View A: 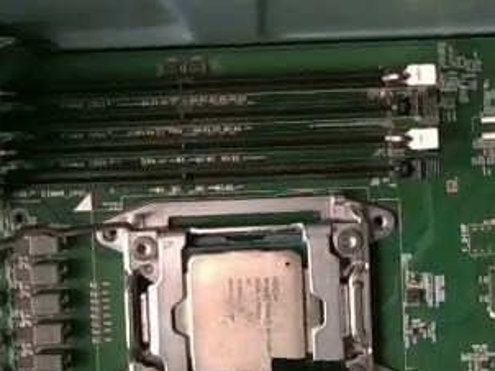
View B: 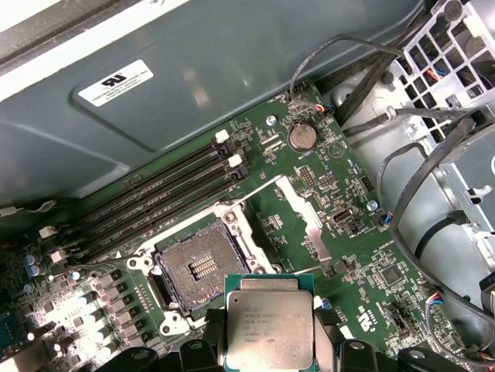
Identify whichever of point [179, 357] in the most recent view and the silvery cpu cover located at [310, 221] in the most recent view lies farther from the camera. The silvery cpu cover located at [310, 221] in the most recent view
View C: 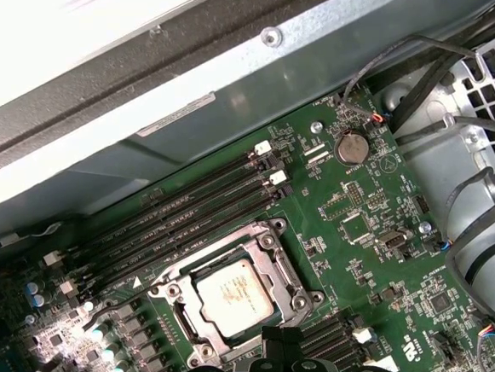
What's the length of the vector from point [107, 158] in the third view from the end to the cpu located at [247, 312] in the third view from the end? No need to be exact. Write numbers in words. Seven centimetres
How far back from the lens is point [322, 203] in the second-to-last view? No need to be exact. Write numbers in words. Twenty-three centimetres
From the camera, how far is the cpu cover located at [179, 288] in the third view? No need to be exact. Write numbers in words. Twenty-two centimetres
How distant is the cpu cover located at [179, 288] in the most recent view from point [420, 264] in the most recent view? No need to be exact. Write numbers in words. Sixteen centimetres
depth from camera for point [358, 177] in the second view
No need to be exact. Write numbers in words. Twenty-three centimetres
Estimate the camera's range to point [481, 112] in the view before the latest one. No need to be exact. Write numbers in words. Eighteen centimetres
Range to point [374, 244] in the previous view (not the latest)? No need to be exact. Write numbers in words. Twenty-three centimetres
